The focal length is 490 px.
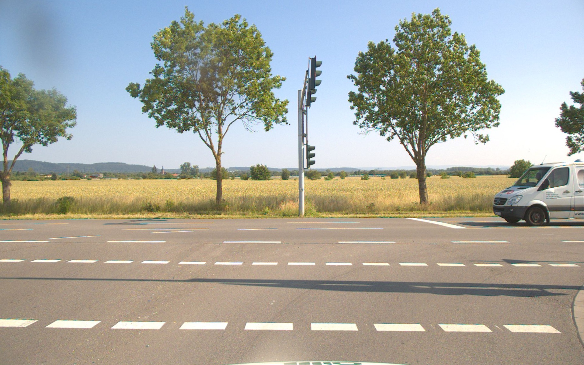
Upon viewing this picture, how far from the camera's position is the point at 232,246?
11.8 meters

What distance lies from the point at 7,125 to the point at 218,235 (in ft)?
97.7

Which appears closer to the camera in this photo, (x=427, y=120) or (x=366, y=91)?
(x=427, y=120)

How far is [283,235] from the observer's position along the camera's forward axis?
1448 cm

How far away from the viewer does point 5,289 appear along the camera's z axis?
684 cm

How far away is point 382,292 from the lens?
271 inches

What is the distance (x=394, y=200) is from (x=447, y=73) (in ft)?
31.9

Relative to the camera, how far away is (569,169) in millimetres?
18133

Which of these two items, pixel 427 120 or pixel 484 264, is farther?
pixel 427 120

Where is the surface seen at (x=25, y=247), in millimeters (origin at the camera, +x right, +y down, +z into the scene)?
(-6353, 1510, 11485)

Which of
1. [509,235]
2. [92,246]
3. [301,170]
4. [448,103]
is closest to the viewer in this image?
[92,246]

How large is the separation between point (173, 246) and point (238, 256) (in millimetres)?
2271

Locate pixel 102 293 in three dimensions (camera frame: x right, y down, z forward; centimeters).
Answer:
(-265, 147, 669)

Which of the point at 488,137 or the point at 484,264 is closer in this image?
the point at 484,264

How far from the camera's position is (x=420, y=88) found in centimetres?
3113

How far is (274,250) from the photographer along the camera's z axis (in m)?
11.0

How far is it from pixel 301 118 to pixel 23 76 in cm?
1997

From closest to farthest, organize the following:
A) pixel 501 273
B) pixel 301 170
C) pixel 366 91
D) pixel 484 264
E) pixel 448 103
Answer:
1. pixel 501 273
2. pixel 484 264
3. pixel 301 170
4. pixel 448 103
5. pixel 366 91

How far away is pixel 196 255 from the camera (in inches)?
404

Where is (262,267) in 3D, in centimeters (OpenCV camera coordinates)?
(-60, 150, 873)

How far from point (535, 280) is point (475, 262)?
186 centimetres

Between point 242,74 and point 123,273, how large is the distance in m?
26.7

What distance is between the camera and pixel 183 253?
10576 mm
